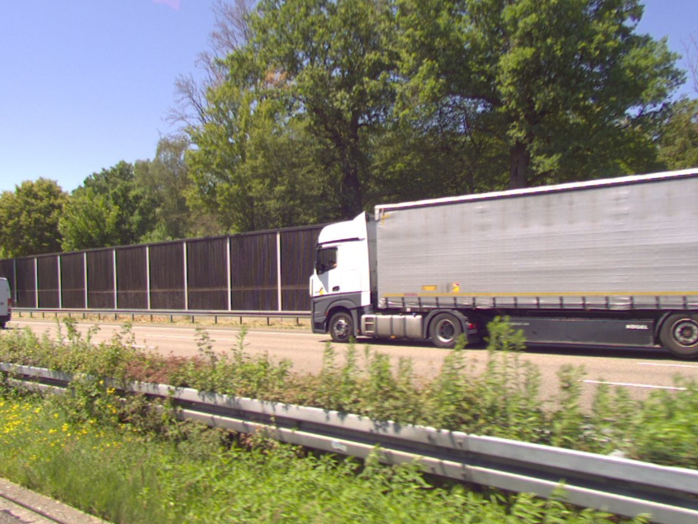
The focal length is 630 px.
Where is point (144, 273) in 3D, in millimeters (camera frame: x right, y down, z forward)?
(-13402, 714, 40559)

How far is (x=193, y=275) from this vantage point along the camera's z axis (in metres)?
37.4

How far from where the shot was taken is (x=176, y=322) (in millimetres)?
37639

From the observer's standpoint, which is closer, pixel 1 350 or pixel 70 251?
pixel 1 350

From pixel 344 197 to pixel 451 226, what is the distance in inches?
967

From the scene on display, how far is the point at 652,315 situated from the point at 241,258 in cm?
2391

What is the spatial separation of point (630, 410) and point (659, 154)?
38.0 metres

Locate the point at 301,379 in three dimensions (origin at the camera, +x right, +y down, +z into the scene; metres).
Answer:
(-0.85, 2.00, 10.95)

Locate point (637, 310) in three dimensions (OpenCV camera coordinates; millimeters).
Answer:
(6614, 1103, 14787)

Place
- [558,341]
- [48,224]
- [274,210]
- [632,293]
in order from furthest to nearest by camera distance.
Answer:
1. [48,224]
2. [274,210]
3. [558,341]
4. [632,293]

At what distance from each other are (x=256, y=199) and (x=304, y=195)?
6471 millimetres

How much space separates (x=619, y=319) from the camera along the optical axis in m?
15.1

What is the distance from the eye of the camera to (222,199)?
34900 millimetres

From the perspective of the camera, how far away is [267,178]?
118 feet

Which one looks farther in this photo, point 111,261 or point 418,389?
point 111,261

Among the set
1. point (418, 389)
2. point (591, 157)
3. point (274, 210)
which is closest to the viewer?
point (418, 389)

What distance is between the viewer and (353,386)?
9.97 m

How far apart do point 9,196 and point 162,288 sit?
2322cm

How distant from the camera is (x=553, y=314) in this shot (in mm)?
17699

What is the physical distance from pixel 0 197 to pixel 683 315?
182 feet

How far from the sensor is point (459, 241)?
1701 centimetres

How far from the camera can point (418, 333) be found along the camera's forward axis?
17911 mm

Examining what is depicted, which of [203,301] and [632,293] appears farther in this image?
[203,301]
